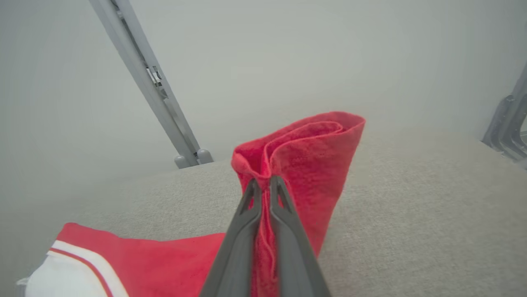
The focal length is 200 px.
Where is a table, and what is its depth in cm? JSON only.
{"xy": [411, 206], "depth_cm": 21.0}
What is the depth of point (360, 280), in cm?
16.5
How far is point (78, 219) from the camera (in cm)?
30.5
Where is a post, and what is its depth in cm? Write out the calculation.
Pixel: (144, 74)
Endpoints: (138, 87), (164, 73)
Span in pixels = √((164 - 138)² + (87 - 73)²) = 30 px
Real span ≈ 7.7 cm
Distance = focal length · real span / span in pixels = 200 · 7.7 / 30 = 51.3 cm
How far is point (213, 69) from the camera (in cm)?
50.6
